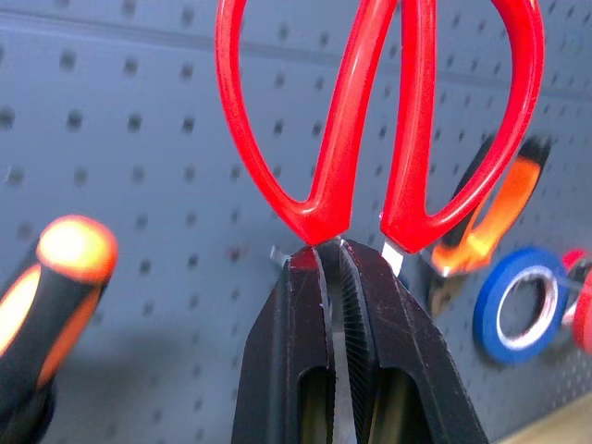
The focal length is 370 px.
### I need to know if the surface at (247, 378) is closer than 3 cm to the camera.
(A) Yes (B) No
(B) No

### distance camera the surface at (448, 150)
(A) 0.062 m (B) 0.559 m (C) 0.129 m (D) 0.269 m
(D) 0.269 m

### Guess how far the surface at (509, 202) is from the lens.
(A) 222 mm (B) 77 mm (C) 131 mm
(A) 222 mm

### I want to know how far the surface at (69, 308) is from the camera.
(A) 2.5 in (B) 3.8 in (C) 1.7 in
(B) 3.8 in

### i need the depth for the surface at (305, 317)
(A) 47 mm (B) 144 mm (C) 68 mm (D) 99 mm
(C) 68 mm

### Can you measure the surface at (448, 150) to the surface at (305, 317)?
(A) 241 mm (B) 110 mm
(A) 241 mm

